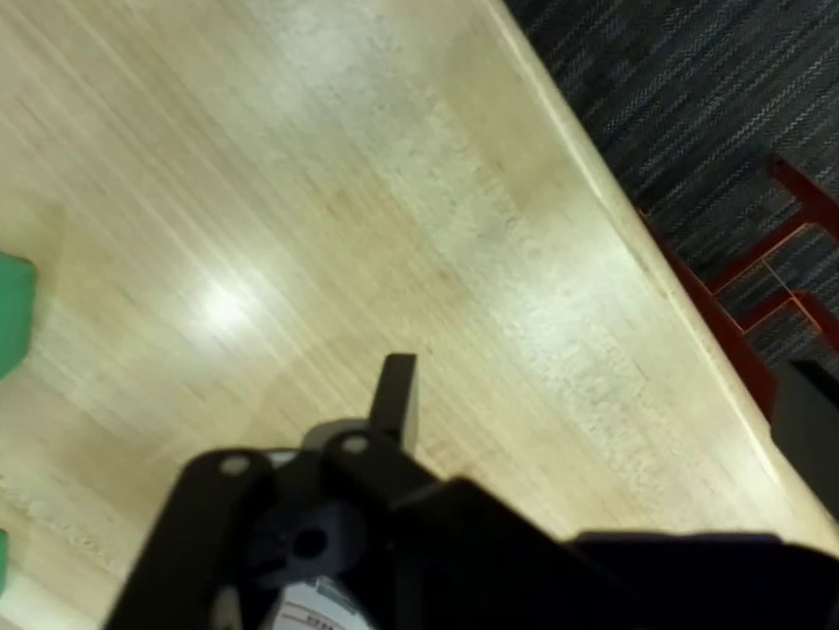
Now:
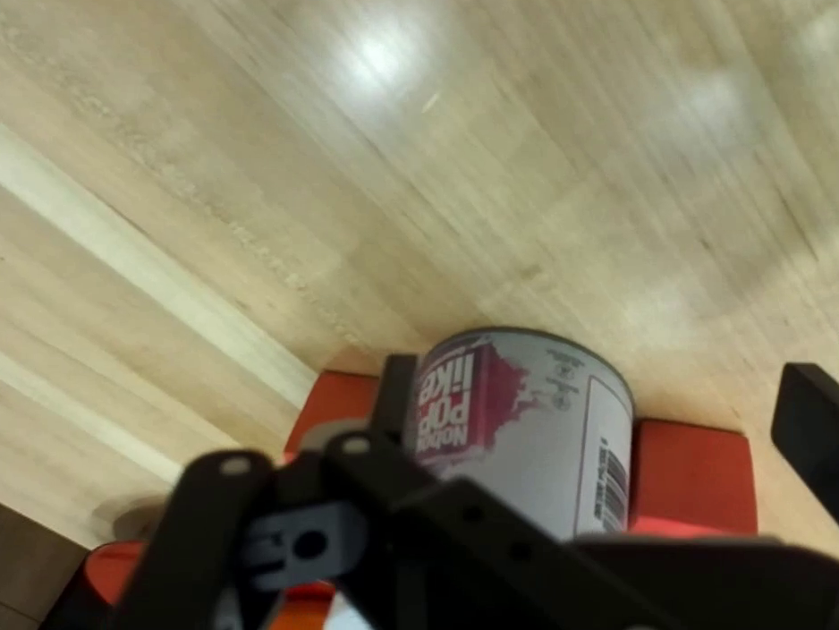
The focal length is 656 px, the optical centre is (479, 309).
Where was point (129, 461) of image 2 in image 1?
out of view
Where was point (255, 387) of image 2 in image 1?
out of view
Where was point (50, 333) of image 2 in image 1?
out of view
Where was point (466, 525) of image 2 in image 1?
on the gripper
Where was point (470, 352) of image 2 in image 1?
out of view
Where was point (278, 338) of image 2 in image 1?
out of view
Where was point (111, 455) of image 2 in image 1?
out of view
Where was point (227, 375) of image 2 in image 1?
out of view
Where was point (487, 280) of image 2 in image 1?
out of view
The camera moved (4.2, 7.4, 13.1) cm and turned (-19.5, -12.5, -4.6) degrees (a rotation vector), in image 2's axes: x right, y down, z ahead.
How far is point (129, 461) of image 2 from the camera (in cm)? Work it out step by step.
In image 1: out of view, so can't triangulate
Depth ≈ 37.0 cm
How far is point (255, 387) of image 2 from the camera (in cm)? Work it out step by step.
In image 1: out of view, so can't triangulate
Depth ≈ 27.9 cm
